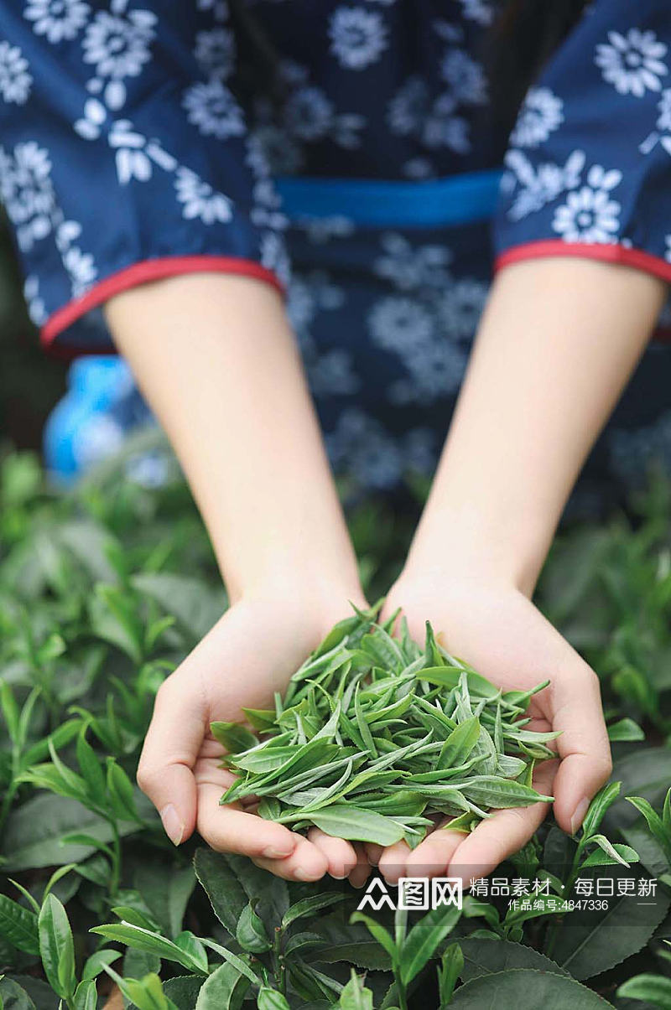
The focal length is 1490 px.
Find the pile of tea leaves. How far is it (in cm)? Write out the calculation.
Pixel: (384, 738)
Edge pixels: (223, 744), (553, 735)
Apparent size = sqrt((553 - 223)^2 + (744 - 735)^2) = 330 px
Actual size ≈ 13.0 cm
Distance = focal length * actual size / apparent size = 1490 * 13.0 / 330 = 58.7 cm
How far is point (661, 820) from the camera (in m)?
0.593
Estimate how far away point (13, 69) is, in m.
0.733
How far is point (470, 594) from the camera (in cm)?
63.3
